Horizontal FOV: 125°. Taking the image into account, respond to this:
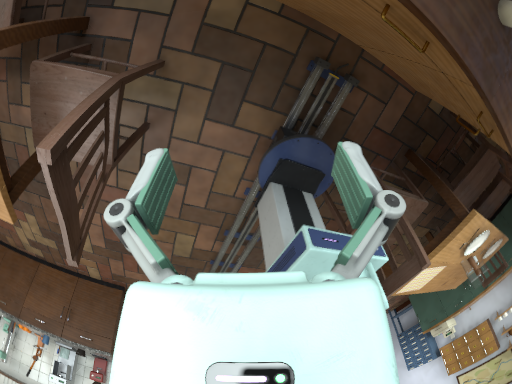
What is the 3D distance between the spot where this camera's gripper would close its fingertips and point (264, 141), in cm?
125.5

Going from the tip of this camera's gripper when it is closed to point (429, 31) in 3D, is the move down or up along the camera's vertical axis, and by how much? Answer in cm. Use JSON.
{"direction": "up", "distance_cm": 31.1}

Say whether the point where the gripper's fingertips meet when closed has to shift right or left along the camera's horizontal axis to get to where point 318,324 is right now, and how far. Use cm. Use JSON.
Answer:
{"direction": "right", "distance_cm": 1.6}

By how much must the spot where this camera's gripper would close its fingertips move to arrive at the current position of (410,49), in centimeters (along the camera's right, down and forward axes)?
(45.8, -40.2, 36.3)

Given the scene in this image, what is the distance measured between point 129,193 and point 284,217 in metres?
0.968

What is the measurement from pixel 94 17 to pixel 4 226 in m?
2.631

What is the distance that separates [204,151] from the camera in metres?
1.362

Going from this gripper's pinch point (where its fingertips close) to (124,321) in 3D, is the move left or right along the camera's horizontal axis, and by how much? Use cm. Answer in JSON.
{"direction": "left", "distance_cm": 3.2}

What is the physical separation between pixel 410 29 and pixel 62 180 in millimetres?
842

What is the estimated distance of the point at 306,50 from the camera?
102.9 cm

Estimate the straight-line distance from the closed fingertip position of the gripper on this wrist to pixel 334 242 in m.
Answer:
0.590

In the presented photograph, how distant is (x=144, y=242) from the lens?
0.082 metres

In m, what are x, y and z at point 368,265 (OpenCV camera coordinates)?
(0.354, 0.231, 0.656)

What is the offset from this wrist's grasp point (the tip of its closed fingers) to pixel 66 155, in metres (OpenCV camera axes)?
(-0.397, -0.058, 0.243)

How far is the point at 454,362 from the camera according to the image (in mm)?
2203

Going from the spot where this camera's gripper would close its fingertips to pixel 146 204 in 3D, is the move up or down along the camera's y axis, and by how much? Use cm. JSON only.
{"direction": "down", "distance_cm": 2.5}

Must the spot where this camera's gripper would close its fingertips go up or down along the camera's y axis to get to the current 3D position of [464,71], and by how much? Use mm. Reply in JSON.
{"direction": "up", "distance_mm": 244}

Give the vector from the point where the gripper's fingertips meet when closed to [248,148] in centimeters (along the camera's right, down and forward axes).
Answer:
(-4.3, -23.9, 124.4)

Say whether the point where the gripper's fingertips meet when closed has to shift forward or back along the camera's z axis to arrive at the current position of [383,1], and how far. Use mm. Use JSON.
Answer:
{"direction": "forward", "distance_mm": 181}

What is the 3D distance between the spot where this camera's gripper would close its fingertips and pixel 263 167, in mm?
1057
